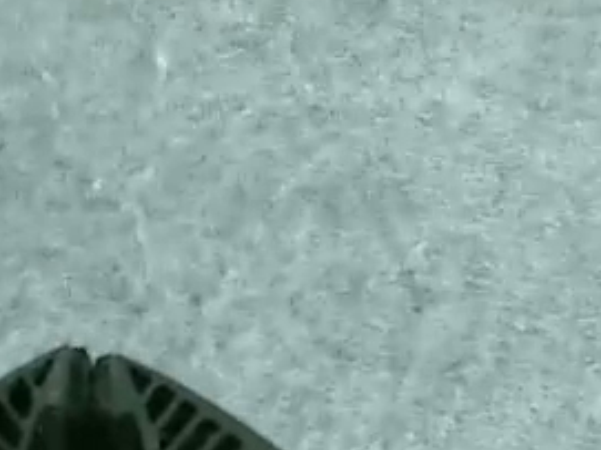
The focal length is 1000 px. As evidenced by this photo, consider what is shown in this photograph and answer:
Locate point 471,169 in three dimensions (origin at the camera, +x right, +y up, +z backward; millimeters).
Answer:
(43, 14, -259)

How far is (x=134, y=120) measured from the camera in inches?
9.22

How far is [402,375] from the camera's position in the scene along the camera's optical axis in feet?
0.782

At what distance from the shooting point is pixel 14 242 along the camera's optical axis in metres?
0.218

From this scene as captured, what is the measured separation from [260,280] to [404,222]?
4.0 cm

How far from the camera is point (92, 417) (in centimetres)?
11.5

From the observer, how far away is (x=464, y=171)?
0.258 metres

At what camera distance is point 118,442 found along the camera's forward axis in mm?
112

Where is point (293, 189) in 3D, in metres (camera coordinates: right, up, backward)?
(-0.002, 0.009, -0.242)

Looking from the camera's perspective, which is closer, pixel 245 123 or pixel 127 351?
pixel 127 351

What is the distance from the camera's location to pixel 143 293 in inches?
8.80

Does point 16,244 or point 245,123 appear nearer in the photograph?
point 16,244

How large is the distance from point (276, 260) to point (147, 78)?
54 millimetres

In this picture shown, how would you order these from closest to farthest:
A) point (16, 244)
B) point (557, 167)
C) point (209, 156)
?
point (16, 244), point (209, 156), point (557, 167)

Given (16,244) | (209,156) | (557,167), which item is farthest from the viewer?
(557,167)

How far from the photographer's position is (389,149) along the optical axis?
25.3 cm

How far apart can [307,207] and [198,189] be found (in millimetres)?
27

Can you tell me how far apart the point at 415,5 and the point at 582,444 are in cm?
11.6

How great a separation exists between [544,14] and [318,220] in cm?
9.0

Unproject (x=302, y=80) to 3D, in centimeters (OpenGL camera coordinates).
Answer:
(0.1, 3.6, -25.1)

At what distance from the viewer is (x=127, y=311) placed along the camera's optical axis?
0.222m

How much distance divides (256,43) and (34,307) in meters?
0.087

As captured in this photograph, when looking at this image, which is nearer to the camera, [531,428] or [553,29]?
[531,428]
